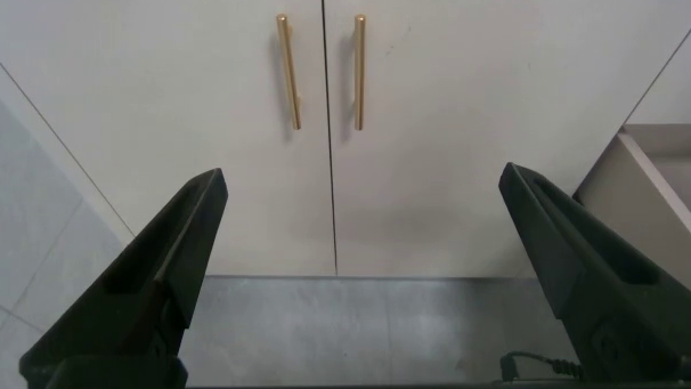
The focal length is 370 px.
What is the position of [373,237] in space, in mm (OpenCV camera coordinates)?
(49, 78, 671)

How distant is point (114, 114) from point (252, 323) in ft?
1.80

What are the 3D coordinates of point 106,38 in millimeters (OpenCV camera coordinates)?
(-250, -163, 377)

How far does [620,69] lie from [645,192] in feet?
0.57

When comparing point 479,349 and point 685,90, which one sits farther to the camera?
point 479,349

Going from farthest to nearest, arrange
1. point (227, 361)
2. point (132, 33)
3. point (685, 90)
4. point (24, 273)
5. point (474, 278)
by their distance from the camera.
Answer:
point (474, 278) > point (227, 361) > point (24, 273) > point (685, 90) > point (132, 33)

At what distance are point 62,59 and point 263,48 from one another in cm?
22.7

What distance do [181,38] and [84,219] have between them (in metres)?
0.43

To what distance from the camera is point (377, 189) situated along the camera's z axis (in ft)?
1.86

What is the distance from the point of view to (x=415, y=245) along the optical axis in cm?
69.5

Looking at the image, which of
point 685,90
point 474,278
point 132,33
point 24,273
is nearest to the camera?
point 132,33

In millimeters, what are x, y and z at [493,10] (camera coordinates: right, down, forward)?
(143, -179, 361)

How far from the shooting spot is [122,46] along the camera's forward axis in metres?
0.38

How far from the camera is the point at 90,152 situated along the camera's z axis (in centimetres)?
50.5

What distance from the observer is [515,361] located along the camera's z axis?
618mm

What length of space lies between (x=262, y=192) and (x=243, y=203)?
0.152ft

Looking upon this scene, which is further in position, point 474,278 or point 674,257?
point 474,278

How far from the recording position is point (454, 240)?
68.4 centimetres

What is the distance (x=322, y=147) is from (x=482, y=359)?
61.1 centimetres

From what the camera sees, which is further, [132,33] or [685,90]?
[685,90]

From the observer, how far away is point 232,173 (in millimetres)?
537

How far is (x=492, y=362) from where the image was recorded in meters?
0.80

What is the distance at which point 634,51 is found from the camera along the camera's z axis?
0.40 m
